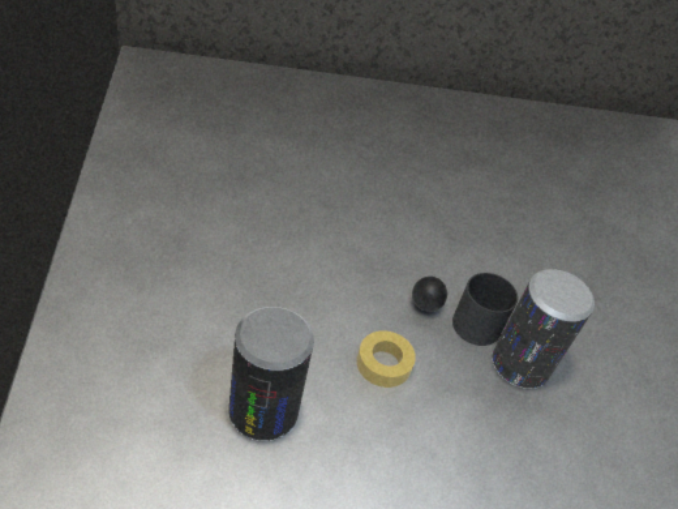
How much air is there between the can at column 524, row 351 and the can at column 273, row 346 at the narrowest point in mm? 220 mm.
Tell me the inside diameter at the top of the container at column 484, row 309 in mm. 53 mm.
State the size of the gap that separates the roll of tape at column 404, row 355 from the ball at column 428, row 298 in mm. 53 mm.
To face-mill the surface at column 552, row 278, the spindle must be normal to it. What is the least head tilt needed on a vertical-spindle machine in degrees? 0°.
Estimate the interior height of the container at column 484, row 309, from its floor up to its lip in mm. 54 mm.
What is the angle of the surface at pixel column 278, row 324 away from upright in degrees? 90°.
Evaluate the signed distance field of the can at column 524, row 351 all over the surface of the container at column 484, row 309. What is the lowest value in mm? 5 mm.
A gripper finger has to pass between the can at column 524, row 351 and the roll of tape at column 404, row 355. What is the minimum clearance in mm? 91 mm.
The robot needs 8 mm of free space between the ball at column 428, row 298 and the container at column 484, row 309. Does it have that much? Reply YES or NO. YES.
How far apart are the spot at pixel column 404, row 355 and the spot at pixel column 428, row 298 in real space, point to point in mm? 79 mm.
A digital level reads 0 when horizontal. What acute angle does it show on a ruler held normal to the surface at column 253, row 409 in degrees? 0°.
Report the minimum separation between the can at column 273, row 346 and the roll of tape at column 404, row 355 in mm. 77 mm.
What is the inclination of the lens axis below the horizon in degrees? 45°.
